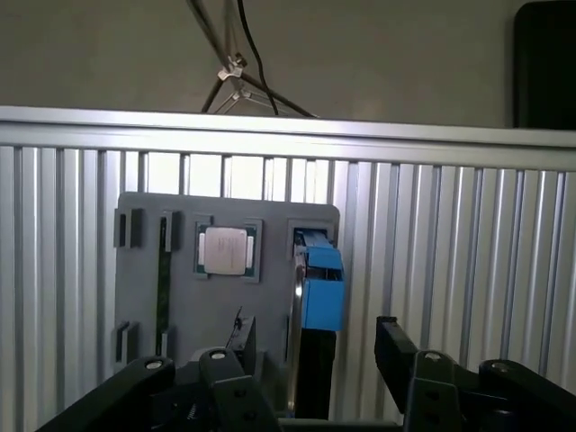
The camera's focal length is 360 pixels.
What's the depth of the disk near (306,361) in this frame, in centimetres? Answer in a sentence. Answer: The disk near (306,361) is at a depth of 18.7 centimetres.
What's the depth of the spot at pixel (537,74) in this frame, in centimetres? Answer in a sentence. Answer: The spot at pixel (537,74) is at a depth of 106.1 centimetres.
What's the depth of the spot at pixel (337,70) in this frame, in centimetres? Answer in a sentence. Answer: The spot at pixel (337,70) is at a depth of 115.0 centimetres.
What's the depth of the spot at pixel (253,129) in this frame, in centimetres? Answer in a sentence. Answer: The spot at pixel (253,129) is at a depth of 33.8 centimetres.
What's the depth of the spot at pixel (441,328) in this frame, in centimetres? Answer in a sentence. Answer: The spot at pixel (441,328) is at a depth of 34.8 centimetres.
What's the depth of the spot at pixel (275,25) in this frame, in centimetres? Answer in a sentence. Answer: The spot at pixel (275,25) is at a depth of 114.2 centimetres.
